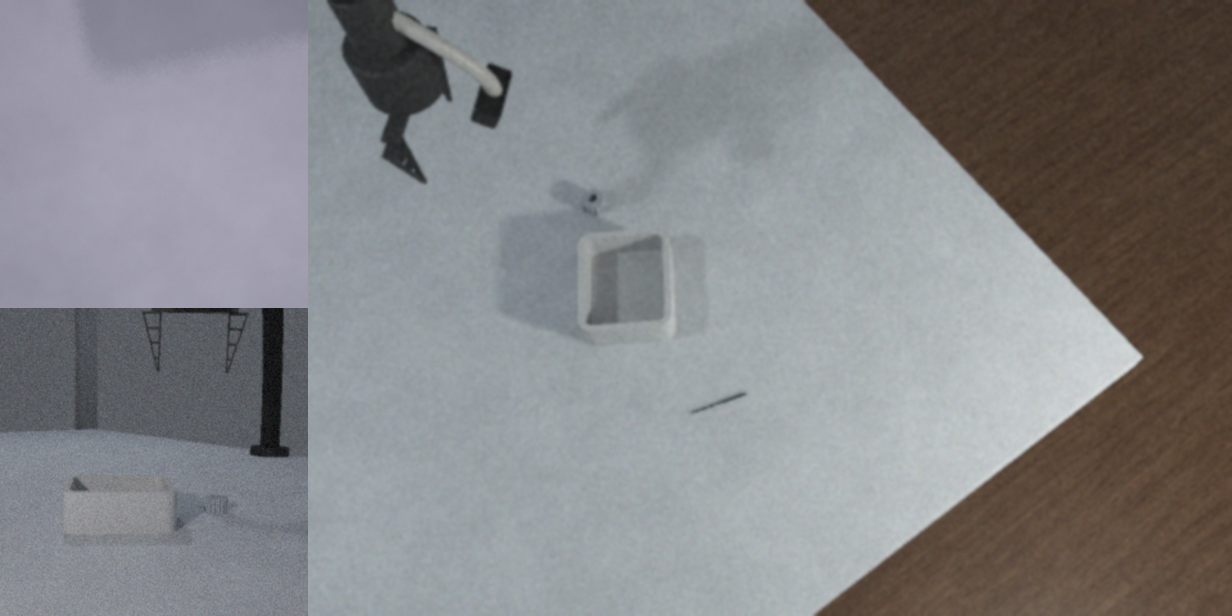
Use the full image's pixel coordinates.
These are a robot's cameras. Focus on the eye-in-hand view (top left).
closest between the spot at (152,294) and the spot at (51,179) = spot at (51,179)
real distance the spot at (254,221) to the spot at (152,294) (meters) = 0.087
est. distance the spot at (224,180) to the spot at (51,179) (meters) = 0.105
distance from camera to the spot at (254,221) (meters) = 0.281
